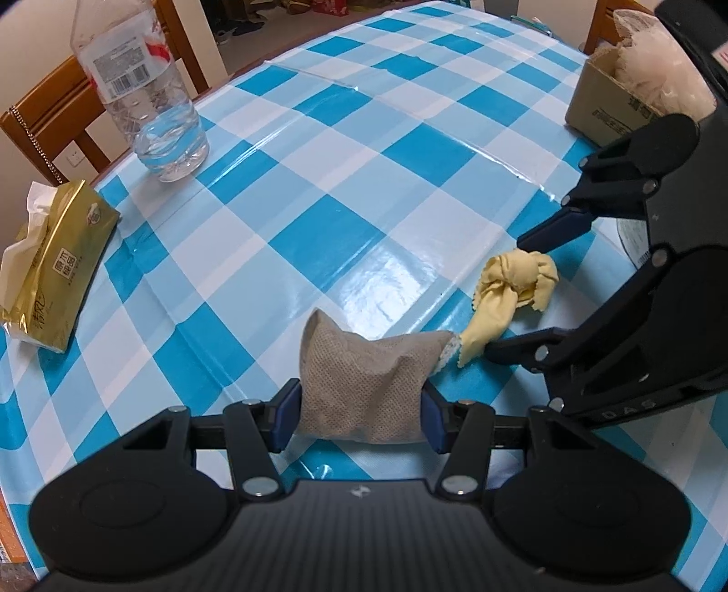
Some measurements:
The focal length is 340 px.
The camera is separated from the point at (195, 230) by 23.2 centimeters.
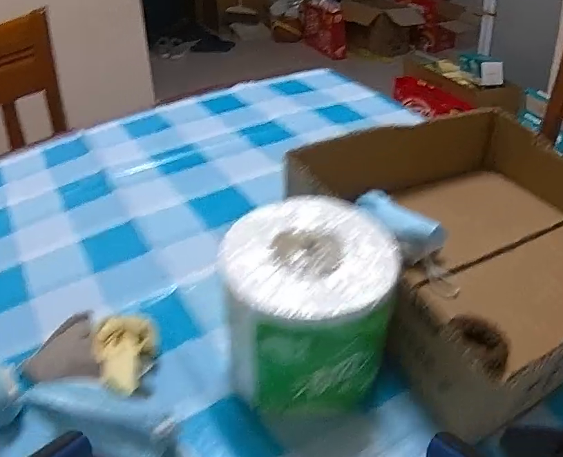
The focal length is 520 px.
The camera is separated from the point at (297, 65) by 309.7 centimeters.
